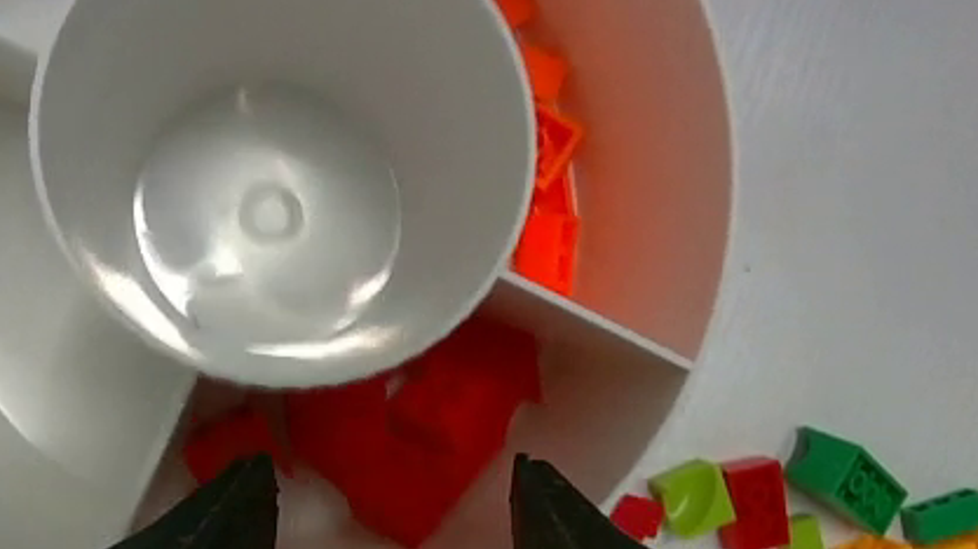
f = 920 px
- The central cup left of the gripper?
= Yep.
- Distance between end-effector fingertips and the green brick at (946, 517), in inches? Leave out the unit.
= 7.6
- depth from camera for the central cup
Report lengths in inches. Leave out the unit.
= 6.2
